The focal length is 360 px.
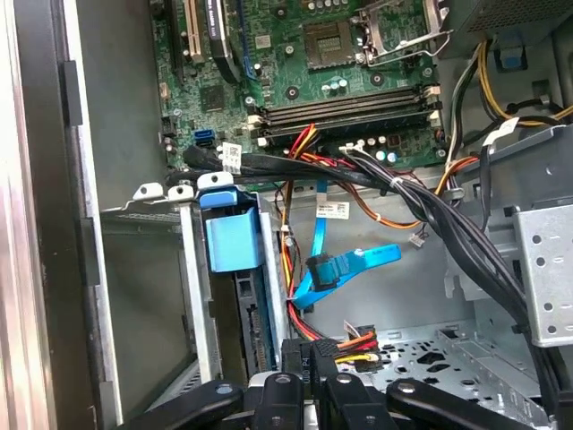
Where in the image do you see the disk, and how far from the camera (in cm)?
[235,246], 17.2 cm

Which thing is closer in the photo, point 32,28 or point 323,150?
point 32,28

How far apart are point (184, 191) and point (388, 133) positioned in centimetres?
19.8

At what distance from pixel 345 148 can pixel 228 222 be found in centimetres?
14.7

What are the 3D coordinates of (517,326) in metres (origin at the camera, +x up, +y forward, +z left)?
(-0.058, 0.188, -0.124)

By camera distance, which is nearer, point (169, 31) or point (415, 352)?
point (415, 352)

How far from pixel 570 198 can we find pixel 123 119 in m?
0.27

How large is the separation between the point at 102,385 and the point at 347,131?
23.8cm

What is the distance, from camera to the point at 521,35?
0.29 m

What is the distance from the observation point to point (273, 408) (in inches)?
3.73

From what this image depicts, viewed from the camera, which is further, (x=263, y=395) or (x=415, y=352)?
(x=415, y=352)

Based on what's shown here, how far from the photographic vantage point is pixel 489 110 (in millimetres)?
281

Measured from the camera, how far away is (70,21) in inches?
6.72

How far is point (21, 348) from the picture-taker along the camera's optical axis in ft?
1.13

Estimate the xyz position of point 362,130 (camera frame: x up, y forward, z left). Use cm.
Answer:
(7.2, 29.1, -6.4)

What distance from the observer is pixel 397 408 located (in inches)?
4.07

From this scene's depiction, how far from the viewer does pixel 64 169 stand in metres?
0.16

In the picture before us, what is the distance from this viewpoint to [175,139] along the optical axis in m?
0.32
